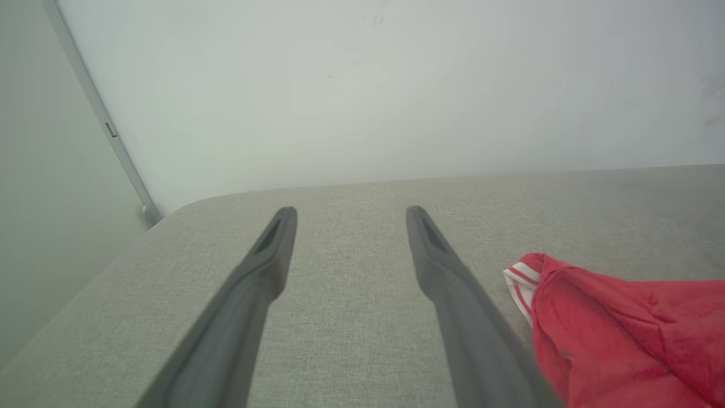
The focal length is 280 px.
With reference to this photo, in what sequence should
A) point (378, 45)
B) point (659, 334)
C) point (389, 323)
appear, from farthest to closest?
point (378, 45)
point (389, 323)
point (659, 334)

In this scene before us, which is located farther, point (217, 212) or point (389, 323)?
point (217, 212)

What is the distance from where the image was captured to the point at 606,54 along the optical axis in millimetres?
541

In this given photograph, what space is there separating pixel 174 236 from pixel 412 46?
1.778ft

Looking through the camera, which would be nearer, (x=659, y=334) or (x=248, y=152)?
(x=659, y=334)

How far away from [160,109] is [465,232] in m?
0.733

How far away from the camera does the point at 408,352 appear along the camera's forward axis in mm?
210

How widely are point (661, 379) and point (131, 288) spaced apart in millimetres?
470

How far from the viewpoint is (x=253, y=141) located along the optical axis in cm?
68.1

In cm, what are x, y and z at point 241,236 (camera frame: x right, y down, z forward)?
(-16.5, 5.6, 37.0)

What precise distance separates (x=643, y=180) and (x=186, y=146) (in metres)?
0.925

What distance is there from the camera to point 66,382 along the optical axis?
0.213 metres

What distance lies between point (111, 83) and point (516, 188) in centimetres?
88.2

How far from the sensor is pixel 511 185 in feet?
1.406

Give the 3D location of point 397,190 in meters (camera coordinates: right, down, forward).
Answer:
(0.055, -0.007, 0.448)

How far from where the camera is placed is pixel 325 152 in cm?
68.2

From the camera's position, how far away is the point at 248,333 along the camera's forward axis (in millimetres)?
71

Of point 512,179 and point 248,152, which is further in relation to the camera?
point 248,152

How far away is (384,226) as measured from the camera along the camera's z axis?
35.2cm

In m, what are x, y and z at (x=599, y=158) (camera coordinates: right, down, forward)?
(0.561, -0.086, 0.649)

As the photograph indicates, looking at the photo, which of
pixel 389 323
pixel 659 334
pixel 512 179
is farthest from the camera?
pixel 512 179

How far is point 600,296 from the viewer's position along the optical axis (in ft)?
0.590

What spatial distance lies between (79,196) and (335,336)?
722 millimetres
